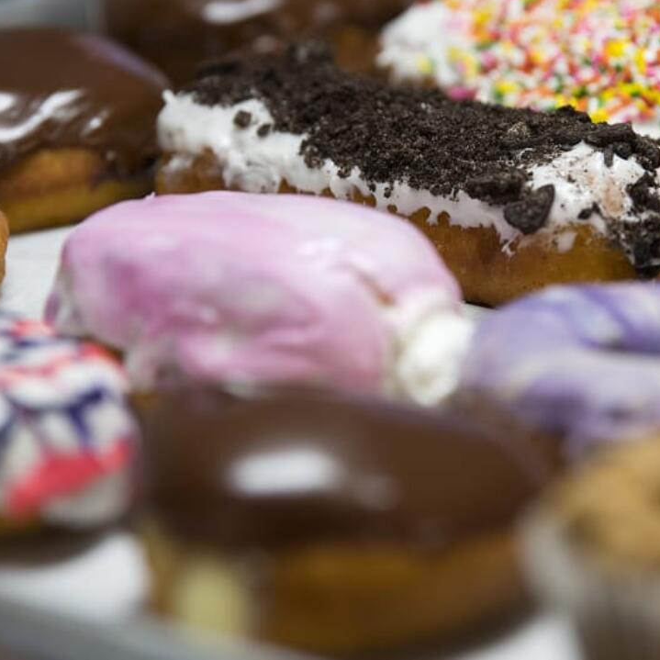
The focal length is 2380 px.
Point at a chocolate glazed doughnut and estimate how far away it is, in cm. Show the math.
Position in the image: (329, 519)
Edges: (150, 495), (511, 542)
Span in pixels = sqrt((511 - 150)^2 + (542 - 495)^2) = 364 px
Real span ≈ 6.7 cm
Distance = focal length * real span / span in pixels = 2380 * 6.7 / 364 = 43.8 cm
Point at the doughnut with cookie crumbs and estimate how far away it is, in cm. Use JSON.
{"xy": [436, 169], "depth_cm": 56.7}
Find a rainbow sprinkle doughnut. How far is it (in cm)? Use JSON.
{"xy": [629, 49], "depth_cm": 63.5}
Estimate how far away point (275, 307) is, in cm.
49.3
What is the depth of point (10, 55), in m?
0.649
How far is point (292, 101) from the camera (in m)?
0.604
